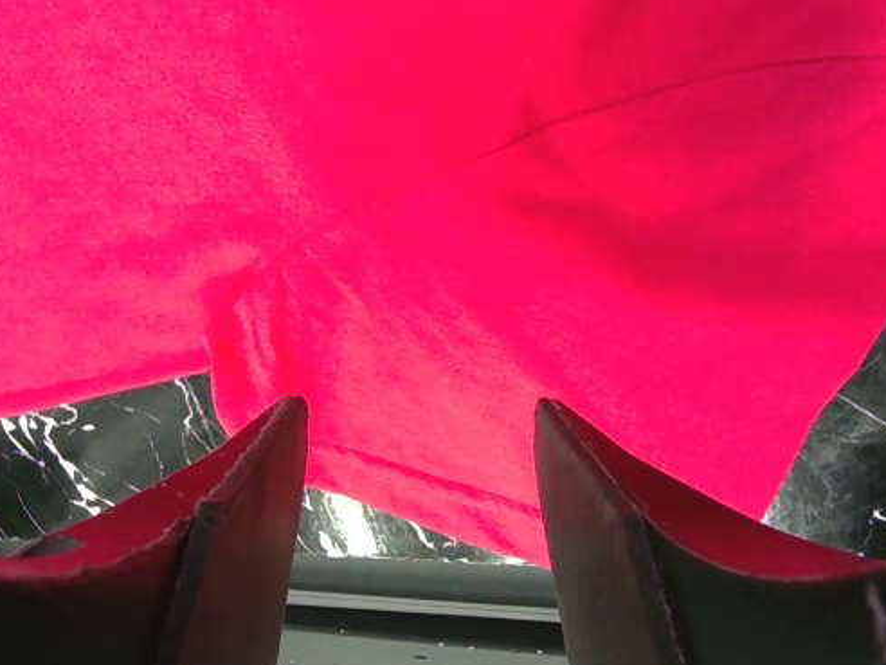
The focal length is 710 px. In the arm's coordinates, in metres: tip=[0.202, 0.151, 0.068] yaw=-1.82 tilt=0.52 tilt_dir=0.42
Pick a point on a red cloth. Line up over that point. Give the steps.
Red cloth: at (461, 154)
Going straight down, the gripper lands at: (488, 304)
Gap right in the picture: about -0.007 m
Gap up in the picture: about 0.041 m
Picture right, in the arm's axes = (cos(yaw), sin(yaw)) = (cos(-1.82), sin(-1.82)) = (-0.247, -0.969)
Picture up, in the arm's axes = (-sin(yaw), cos(yaw)) = (0.969, -0.247)
Move = gap right * picture right + gap up * picture up = -0.007 * (-0.247, -0.969) + 0.041 * (0.969, -0.247) = (0.041, -0.003) m
Target = tip + move = (0.202, 0.151) + (0.041, -0.003) = (0.243, 0.148) m
Distance to move = sqrt(0.041^2 + (-0.003)^2) = 0.041 m
Lined up before moving (within 0.02 m)? 0.041 >= 0.02, so no
